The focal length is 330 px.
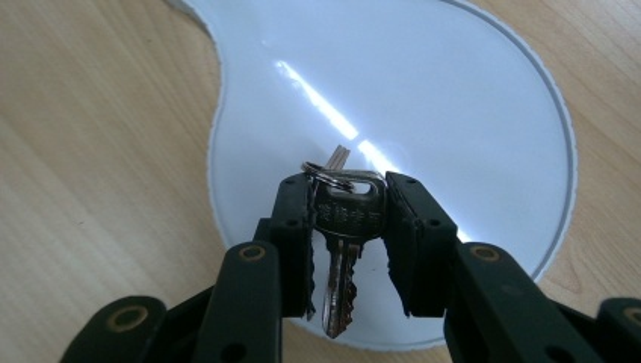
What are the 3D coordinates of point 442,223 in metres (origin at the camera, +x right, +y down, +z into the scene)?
(0.028, 0.010, 0.075)

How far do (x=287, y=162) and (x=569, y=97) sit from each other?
0.144 metres

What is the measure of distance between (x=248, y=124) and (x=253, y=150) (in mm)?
13

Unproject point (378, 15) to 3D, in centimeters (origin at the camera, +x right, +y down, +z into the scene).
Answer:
(2.9, -8.1, 16.1)

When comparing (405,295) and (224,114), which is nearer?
(405,295)

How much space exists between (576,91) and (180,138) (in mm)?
202

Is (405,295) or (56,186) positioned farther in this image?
(56,186)

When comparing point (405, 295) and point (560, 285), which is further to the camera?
point (560, 285)

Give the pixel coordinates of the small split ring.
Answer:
(325,176)

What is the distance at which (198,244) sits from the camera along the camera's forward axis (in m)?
0.167

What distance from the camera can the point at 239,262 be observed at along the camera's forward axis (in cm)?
6.8

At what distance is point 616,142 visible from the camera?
0.161m

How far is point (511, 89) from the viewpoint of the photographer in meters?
0.156

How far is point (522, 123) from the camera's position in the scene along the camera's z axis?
6.12 inches

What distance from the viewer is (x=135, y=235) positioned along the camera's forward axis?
16.9 centimetres

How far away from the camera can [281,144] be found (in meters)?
0.158

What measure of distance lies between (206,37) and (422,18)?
11.1 cm

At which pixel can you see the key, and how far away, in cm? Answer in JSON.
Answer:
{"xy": [346, 227], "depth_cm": 9.8}

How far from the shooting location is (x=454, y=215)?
0.154 meters
